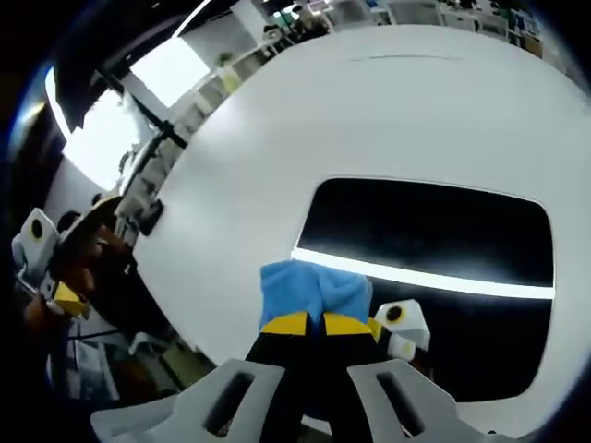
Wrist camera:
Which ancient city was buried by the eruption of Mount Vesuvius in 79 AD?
The Roman city of Pompeii was buried by that eruption.

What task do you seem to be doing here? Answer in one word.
Wiping

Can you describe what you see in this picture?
My gripper with yellow tips is holding a blue cloth by a glossy black rectangular panel on a white surface, with an office-like room in the background.

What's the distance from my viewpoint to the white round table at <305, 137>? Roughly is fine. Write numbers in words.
twenty-three centimetres

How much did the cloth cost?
I can't tell from the photo.

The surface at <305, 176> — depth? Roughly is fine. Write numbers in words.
twenty centimetres

